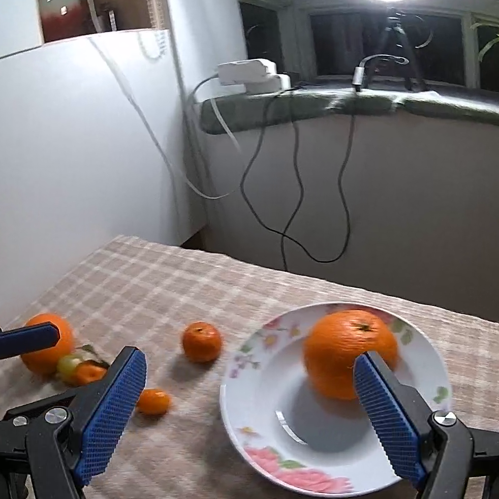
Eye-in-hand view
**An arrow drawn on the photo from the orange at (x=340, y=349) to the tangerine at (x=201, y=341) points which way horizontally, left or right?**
left

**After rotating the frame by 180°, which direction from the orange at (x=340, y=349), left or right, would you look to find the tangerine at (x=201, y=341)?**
right

